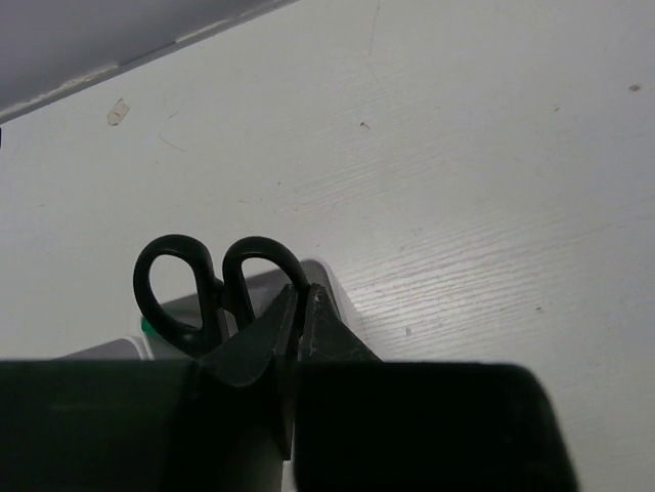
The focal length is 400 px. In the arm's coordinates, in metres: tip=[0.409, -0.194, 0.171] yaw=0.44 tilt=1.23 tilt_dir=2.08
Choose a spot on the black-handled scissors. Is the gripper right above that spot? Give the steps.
Black-handled scissors: pixel (228, 294)
Going straight down, the gripper lands at: (357, 342)
Offset right in the picture ~ -0.032 m
Offset up in the picture ~ 0.003 m
Picture right, in the arm's axes = (cos(yaw), sin(yaw)) = (cos(0.44), sin(0.44)) = (0.905, 0.426)
Picture up, in the arm's axes = (-sin(yaw), cos(yaw)) = (-0.426, 0.905)
Move = offset right * picture right + offset up * picture up = -0.032 * (0.905, 0.426) + 0.003 * (-0.426, 0.905) = (-0.030, -0.011) m
New position = tip + move = (0.409, -0.194) + (-0.030, -0.011) = (0.379, -0.205) m
Distance to move = sqrt((-0.030)**2 + (-0.011)**2) = 0.032 m
Lined up (within 0.02 m)? 0.032 >= 0.02, so no
